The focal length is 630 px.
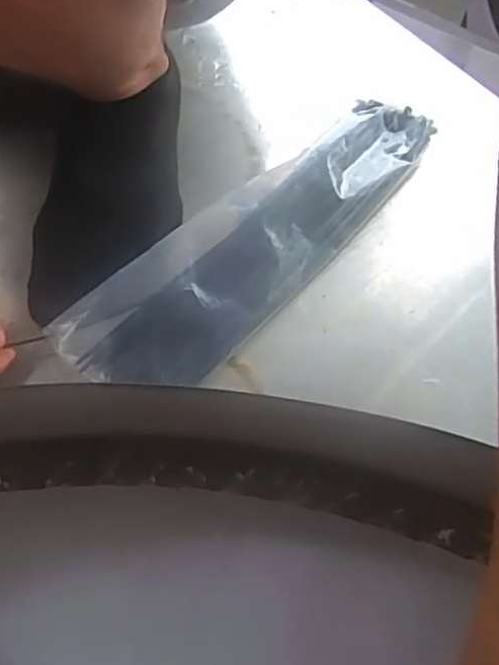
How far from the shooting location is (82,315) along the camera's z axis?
0.421 meters

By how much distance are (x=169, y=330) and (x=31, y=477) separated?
0.441 feet

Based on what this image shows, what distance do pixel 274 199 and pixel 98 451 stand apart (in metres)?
0.213

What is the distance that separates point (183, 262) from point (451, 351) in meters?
0.197

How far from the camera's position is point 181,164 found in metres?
0.480

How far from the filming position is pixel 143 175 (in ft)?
1.531

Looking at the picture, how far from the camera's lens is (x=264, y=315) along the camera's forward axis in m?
0.445

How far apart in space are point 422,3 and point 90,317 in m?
1.218

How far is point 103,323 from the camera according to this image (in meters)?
0.420

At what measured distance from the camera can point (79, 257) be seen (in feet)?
1.456

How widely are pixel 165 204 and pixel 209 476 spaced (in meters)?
0.225

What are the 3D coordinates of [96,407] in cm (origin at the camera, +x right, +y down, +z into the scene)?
(-7.8, 3.6, 32.7)

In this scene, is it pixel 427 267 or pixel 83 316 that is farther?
pixel 427 267

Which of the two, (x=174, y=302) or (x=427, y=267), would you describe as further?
(x=427, y=267)

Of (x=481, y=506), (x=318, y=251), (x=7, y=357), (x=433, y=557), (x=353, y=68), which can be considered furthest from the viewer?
(x=353, y=68)

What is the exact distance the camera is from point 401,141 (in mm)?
488

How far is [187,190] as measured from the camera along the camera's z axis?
1.550ft

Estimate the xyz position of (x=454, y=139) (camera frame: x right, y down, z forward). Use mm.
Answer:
(187, -177, 554)

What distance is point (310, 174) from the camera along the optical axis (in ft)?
1.462

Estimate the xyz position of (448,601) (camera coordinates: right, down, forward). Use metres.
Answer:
(0.105, 0.138, 0.354)

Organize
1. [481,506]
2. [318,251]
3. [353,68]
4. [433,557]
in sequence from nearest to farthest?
[481,506] → [433,557] → [318,251] → [353,68]

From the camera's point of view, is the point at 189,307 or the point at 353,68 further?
the point at 353,68

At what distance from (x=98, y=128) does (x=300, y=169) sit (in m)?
0.155
